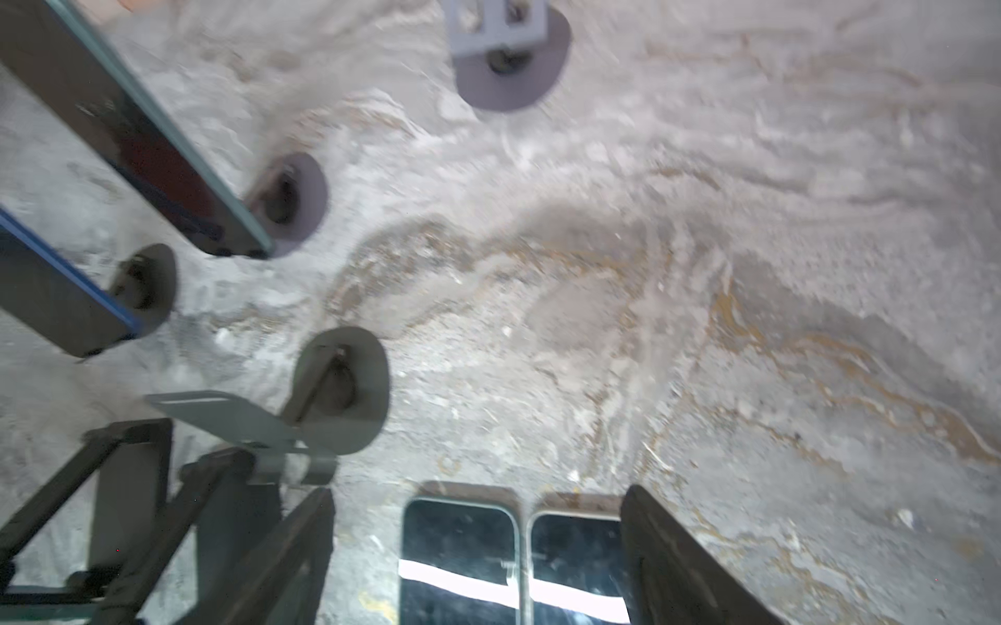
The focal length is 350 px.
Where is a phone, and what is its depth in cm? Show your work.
Pixel: (460, 537)
Opposite edges: (400, 561), (519, 561)
Size in pixels = 519 - 400 = 119 px
Physical size ≈ 7.2 cm
Depth = focal length × physical size / size in pixels = 350 × 7.2 / 119 = 21.2 cm
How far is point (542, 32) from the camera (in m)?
0.198
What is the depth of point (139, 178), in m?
0.215
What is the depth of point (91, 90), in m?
0.172
